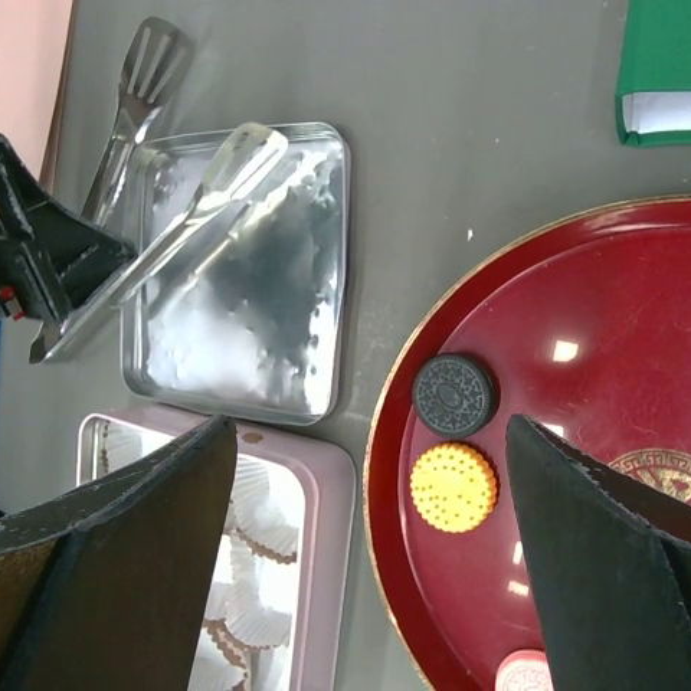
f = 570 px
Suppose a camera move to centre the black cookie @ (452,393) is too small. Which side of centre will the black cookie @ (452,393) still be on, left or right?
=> Right
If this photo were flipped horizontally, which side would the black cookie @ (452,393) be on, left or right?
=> Left
